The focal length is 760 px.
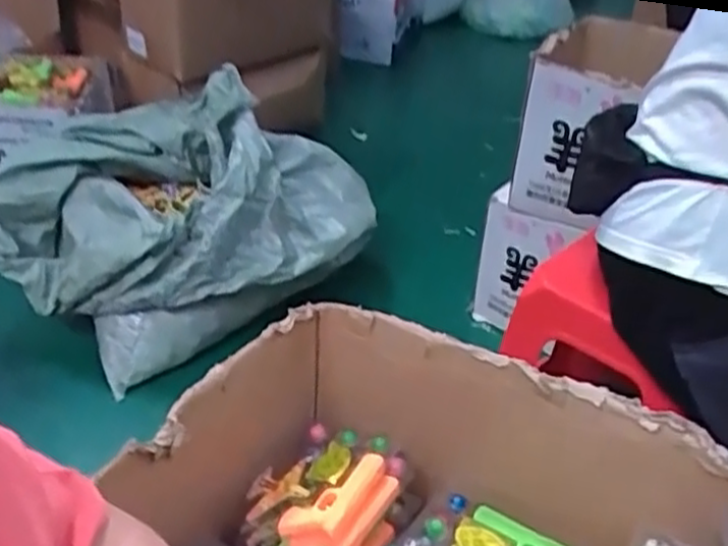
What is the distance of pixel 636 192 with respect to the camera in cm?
88.4

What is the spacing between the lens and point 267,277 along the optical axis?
152.4 centimetres

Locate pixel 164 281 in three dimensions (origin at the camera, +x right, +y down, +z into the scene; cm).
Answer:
(-38.1, 1.7, 147.3)

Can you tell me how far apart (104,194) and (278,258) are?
0.405m

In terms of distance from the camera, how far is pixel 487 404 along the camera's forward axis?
0.787 metres

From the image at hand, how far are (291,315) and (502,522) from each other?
1.038 ft

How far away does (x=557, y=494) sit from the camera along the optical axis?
782 mm

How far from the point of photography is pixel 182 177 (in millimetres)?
1720

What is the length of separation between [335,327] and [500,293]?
858 millimetres

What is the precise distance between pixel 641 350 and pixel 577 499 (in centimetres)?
24.3

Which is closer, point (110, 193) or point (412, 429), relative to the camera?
point (412, 429)

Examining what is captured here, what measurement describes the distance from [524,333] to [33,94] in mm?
1463

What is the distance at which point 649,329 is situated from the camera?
89.6cm

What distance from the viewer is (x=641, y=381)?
0.947 metres

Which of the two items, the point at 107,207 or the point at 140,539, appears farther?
the point at 107,207

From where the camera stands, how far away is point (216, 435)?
0.757 metres

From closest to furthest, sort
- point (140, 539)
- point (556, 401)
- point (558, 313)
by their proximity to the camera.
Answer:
1. point (140, 539)
2. point (556, 401)
3. point (558, 313)

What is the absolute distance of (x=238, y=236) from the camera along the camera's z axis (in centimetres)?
154.0

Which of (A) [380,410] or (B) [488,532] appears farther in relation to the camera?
(A) [380,410]

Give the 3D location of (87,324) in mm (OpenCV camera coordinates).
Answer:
(-552, 103, 1547)

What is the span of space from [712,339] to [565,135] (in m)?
0.661

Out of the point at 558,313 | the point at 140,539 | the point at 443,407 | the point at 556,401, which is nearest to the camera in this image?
the point at 140,539

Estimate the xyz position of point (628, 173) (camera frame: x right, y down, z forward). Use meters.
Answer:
(0.318, -0.119, 0.893)
